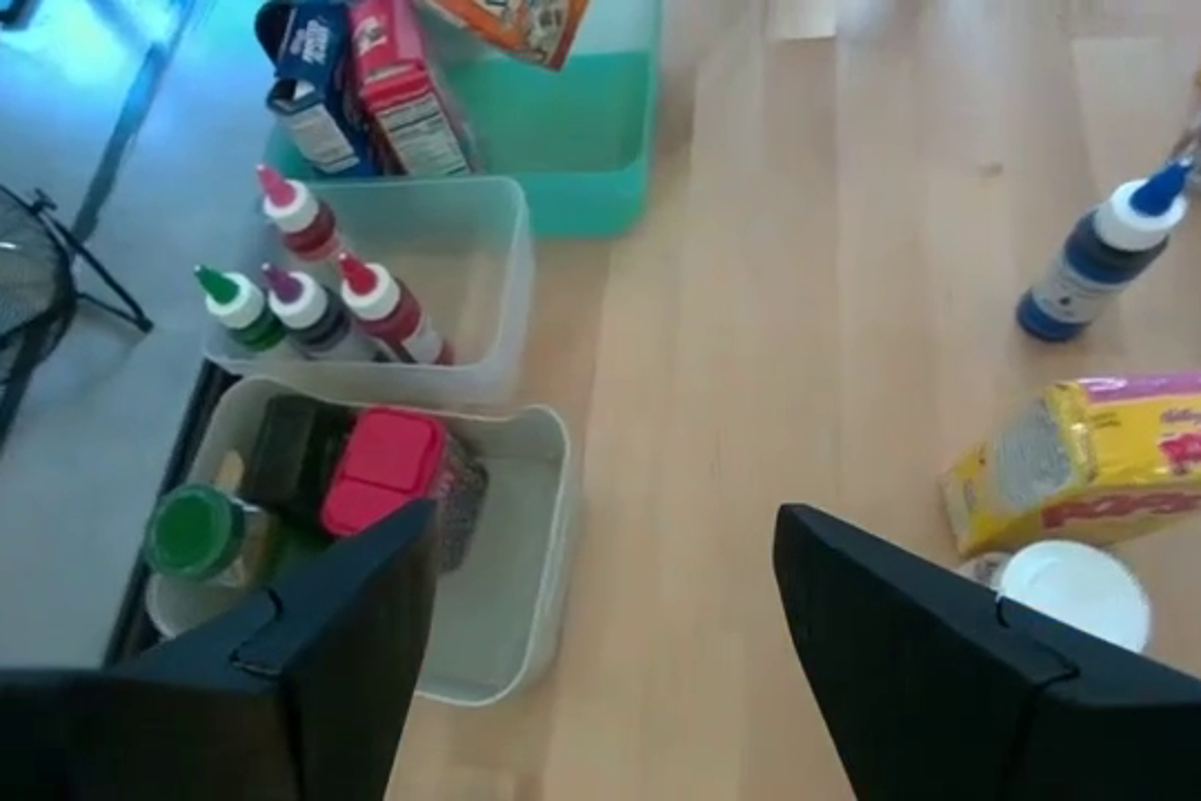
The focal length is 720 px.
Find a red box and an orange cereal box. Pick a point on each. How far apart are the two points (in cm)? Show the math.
Red box: at (405, 99), depth ≈ 40.9 cm
Orange cereal box: at (1113, 457), depth ≈ 24.4 cm
Offset in the image plane ≈ 33.4 cm
Depth offset = 40.9 − 24.4 = 16.5 cm
Straight-line distance = √(offset in the image plane² + depth offset²) = √(33.4² + 16.5²) = 37.3 cm
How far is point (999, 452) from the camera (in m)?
0.298
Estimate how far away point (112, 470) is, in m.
1.509
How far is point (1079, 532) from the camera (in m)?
0.310
